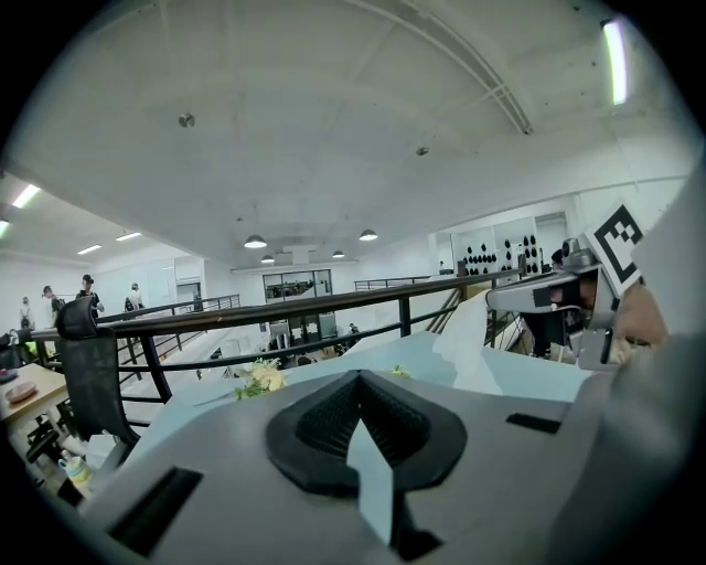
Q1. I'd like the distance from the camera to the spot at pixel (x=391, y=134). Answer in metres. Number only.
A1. 2.175

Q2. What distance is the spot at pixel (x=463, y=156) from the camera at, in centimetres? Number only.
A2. 239.0

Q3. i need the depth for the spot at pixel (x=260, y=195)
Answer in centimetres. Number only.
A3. 328.3

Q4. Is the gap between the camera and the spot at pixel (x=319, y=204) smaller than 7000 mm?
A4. Yep

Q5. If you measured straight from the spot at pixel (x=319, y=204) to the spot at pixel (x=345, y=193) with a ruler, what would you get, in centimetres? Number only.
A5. 80.8

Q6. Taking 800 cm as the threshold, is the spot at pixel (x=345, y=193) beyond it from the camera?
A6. Nope

